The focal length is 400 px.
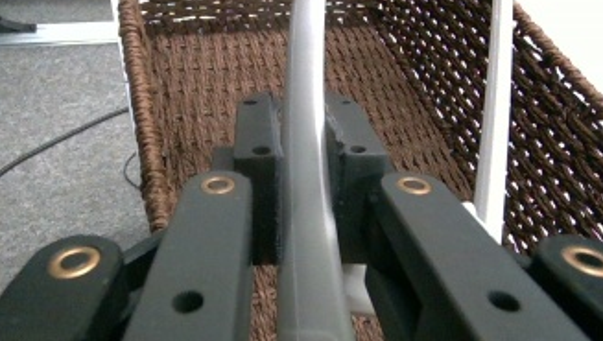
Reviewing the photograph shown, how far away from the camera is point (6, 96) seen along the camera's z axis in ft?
3.936

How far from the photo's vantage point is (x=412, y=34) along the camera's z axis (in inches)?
15.44

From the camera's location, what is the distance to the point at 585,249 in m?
0.069

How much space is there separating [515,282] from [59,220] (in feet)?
3.915

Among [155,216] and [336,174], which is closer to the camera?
[336,174]

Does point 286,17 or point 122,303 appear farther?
point 286,17

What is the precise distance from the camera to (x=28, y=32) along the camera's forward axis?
136.2cm

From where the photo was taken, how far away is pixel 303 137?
9.1 centimetres

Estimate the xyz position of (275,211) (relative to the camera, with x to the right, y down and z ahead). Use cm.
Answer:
(-0.6, 0.9, 8.9)

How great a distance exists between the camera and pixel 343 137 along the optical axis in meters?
0.095

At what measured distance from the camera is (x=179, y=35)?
1.162 feet

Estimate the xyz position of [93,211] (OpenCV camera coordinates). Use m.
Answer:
(-0.579, 0.113, 1.070)

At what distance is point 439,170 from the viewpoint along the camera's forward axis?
34.4 centimetres

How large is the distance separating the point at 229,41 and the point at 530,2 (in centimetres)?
45.4

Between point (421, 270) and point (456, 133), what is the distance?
316 mm

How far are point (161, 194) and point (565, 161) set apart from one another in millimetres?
254

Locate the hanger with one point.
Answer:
(308, 220)

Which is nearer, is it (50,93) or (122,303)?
(122,303)
